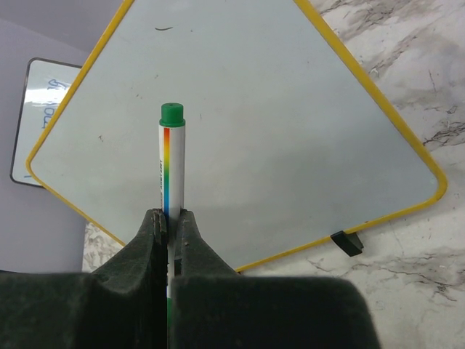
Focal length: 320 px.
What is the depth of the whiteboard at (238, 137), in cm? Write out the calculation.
Physical span ≈ 28.5 cm
Edges: (96, 46), (373, 224)
Apparent span = √((373 - 96)² + (224 - 46)²) = 329 px
Distance = focal length · physical span / apparent span = 320 · 28.5 / 329 = 27.7 cm
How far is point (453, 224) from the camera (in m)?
0.260
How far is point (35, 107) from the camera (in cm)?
73.3
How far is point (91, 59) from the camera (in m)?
0.263
